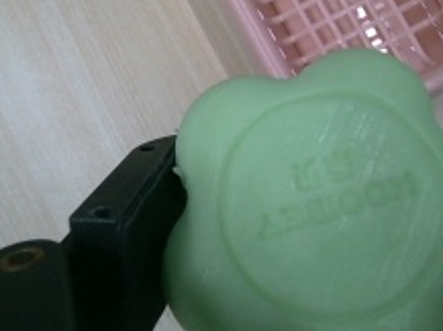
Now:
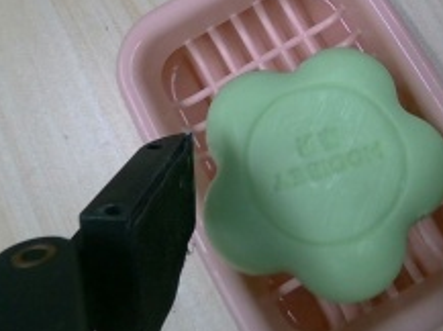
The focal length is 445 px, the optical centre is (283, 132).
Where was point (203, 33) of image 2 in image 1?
out of view
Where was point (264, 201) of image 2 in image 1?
moved
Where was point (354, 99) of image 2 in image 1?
moved
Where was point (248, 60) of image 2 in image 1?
out of view
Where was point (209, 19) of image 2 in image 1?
out of view
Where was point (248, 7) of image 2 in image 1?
out of view
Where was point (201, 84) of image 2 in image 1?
out of view
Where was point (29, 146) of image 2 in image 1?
out of view
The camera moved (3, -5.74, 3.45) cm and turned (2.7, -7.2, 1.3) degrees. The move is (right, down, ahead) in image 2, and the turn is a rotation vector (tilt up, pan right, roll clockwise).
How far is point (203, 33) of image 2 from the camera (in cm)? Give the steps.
Match in image 1: out of view, so can't triangulate
Depth ≈ 13.8 cm
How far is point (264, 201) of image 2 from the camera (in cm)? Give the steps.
Match in image 1: it moved, so can't triangulate
Depth ≈ 10.6 cm
